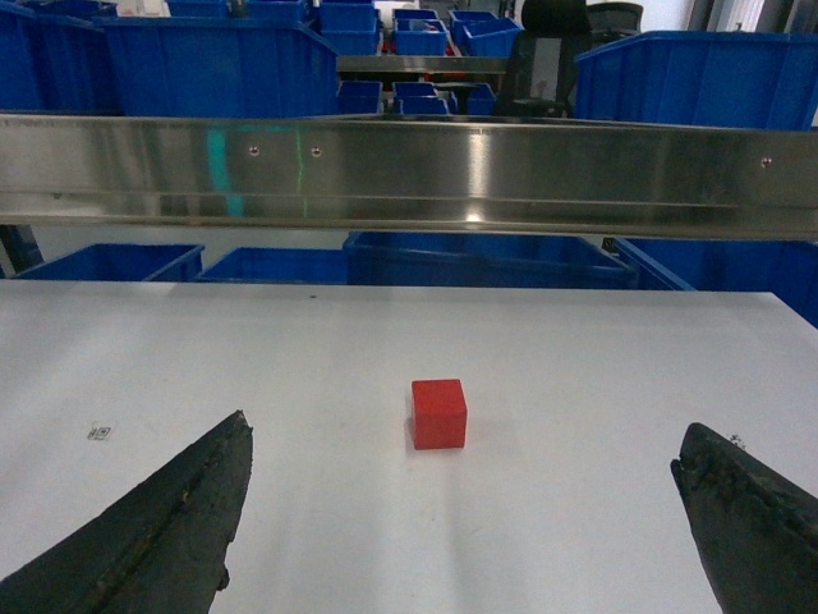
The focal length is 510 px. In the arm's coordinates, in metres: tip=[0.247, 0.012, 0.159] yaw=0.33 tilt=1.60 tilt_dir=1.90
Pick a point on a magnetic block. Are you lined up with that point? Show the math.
Magnetic block: at (437, 412)
Going straight down, the gripper lands: below the picture
Gap right in the picture ≈ 0.003 m
Gap up in the picture ≈ 0.198 m
Picture right, in the arm's axes = (cos(yaw), sin(yaw)) = (cos(0.33), sin(0.33)) = (0.946, 0.324)
Picture up, in the arm's axes = (-sin(yaw), cos(yaw)) = (-0.324, 0.946)
Move = gap right × picture right + gap up × picture up = 0.003 × (0.946, 0.324) + 0.198 × (-0.324, 0.946) = (-0.061, 0.188) m
Goal = tip + move = (0.247, 0.012) + (-0.061, 0.188) = (0.186, 0.200) m
Distance to move = √((-0.061)² + 0.188²) = 0.198 m
Lined up (within 0.02 m)? 0.198 ≥ 0.02, so no
